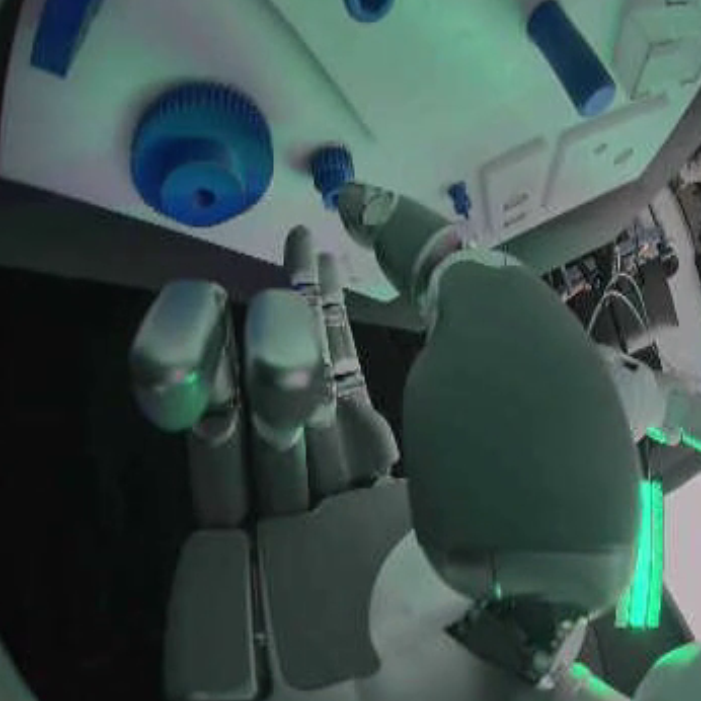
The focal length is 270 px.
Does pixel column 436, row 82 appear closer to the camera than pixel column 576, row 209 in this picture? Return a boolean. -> True
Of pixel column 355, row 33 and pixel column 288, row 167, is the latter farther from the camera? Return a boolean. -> True
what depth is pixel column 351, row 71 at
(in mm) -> 78 mm
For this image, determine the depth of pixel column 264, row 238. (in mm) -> 170 mm
